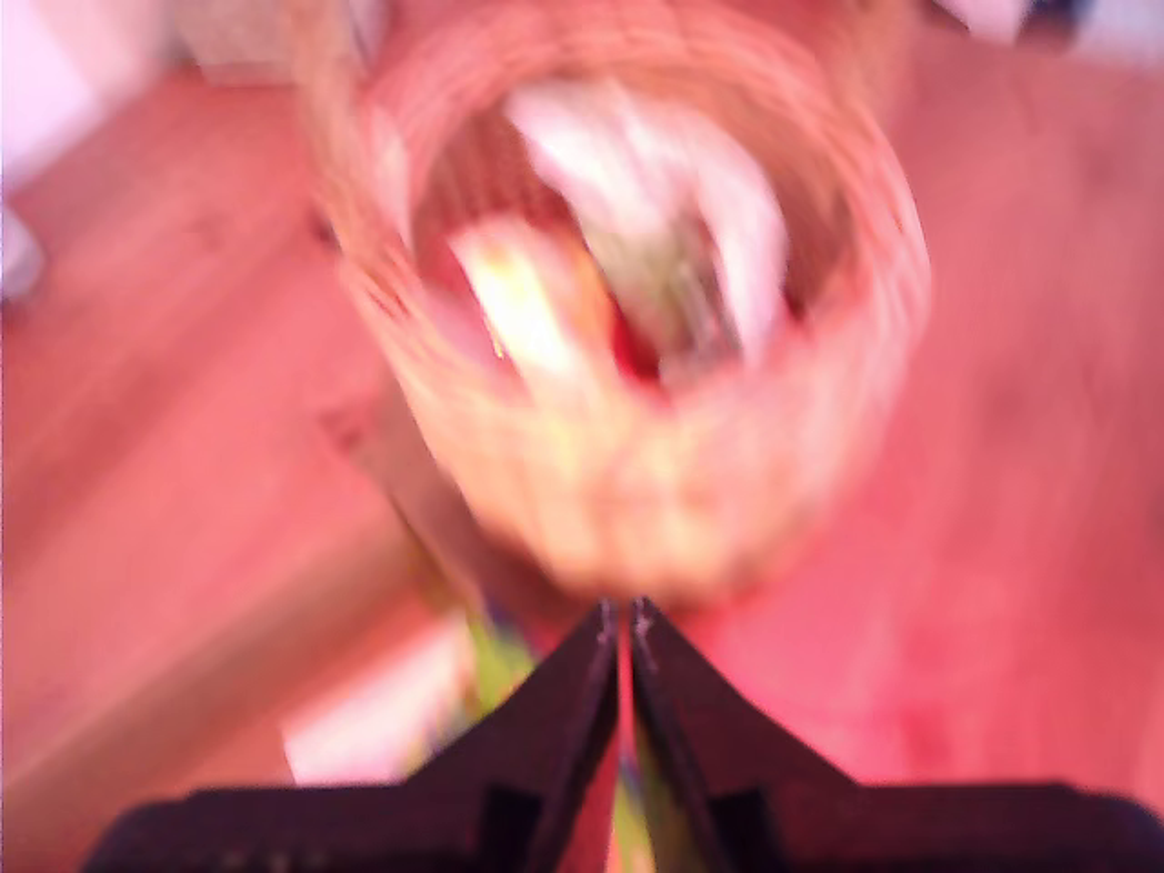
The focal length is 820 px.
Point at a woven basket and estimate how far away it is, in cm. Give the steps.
Location: (652, 495)
Endpoints: (393, 366), (910, 199)
Size in the image = sqrt((910 - 393)^2 + (366 - 199)^2) = 543 px
Physical size ≈ 17.4 cm
Distance = focal length * physical size / size in the image = 820 * 17.4 / 543 = 26.3 cm
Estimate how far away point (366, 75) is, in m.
0.53
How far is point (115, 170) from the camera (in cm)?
51.4
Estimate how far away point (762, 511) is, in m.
0.25
